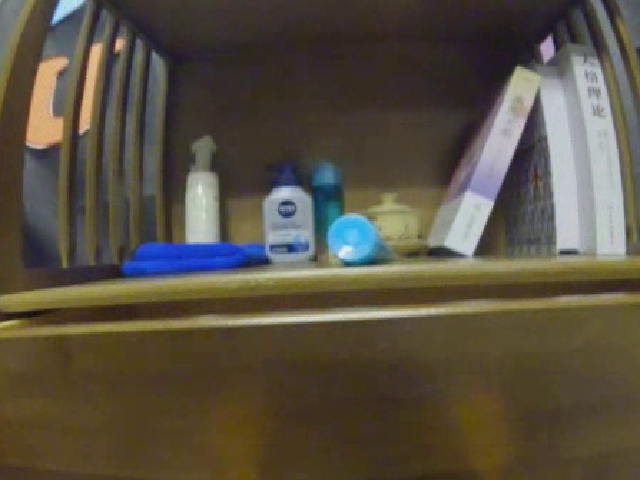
How far away from the viewer does the countertop at column 368, row 282 sit? Measure in centimeters. Answer: 25.4
More than 5.1 cm between the camera and the wooden cabinet at column 354, row 404? Answer: Yes.
Check whether the distance from the camera to the spot at pixel column 118, row 83 exceeds 20 cm. Answer: Yes.
In this picture, how far from the camera is the spot at pixel column 215, row 65? Measure in centimeters. Answer: 63.3
Please tell me the depth of the spot at pixel column 341, row 399 as seen from the camera. Measure in centimeters. Answer: 12.6
Quick one: depth of the spot at pixel column 285, row 399? Measure in centimeters. Answer: 12.7
